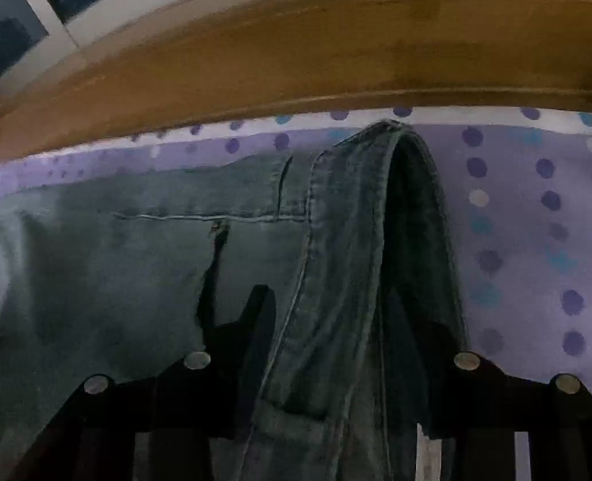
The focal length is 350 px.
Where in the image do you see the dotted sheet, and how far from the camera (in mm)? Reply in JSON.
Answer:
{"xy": [521, 249], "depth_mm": 143}

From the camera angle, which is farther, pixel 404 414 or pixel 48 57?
pixel 48 57

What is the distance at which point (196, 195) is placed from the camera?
231 mm

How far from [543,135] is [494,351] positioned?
5.24 inches

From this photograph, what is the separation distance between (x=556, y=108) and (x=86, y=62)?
1.531 feet

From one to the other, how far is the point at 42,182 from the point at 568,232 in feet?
1.667

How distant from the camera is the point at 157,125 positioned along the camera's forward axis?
0.296 meters

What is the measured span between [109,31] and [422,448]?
48.5 centimetres

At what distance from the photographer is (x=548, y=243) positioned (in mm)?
140

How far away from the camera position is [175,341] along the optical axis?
0.178 meters

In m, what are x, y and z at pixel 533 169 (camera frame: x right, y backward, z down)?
(0.131, -0.159, -0.036)

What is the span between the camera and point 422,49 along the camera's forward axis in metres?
0.174

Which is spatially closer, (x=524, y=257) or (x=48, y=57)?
(x=524, y=257)

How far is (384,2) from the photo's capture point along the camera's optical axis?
6.33 inches

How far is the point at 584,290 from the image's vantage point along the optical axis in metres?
0.124

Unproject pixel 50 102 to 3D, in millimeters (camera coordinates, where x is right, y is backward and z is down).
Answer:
(-294, -316, -149)

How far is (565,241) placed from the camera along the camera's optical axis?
0.137m

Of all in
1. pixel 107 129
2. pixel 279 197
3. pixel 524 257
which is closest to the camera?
pixel 524 257
